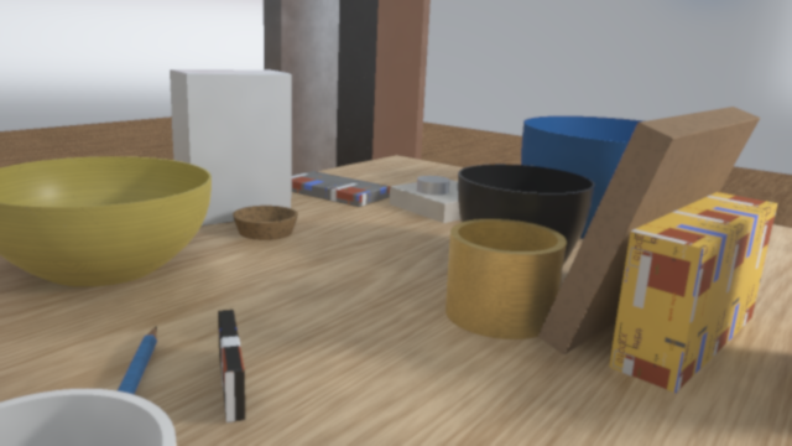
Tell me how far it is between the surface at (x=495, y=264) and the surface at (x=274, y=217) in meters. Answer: 0.246
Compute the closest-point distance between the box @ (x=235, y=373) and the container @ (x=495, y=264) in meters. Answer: 0.122
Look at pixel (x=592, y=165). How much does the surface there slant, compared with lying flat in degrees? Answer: 88
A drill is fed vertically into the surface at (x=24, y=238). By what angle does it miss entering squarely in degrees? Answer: 75
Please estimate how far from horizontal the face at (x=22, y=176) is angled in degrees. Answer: 85
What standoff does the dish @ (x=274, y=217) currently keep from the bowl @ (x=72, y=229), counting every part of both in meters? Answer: 0.041
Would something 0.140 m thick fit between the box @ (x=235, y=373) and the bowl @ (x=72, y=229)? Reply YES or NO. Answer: NO.
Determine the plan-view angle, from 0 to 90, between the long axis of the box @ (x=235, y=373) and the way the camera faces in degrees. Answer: 18
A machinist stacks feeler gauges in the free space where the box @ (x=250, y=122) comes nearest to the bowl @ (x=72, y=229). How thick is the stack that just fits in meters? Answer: 0.029
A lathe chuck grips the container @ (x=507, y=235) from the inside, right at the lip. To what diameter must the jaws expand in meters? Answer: 0.057
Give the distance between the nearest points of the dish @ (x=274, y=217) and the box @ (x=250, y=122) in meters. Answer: 0.011
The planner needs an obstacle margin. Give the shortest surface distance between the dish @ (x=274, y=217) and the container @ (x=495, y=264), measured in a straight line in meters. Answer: 0.158
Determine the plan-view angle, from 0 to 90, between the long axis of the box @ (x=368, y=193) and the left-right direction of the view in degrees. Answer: 33
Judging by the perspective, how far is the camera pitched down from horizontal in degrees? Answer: 17
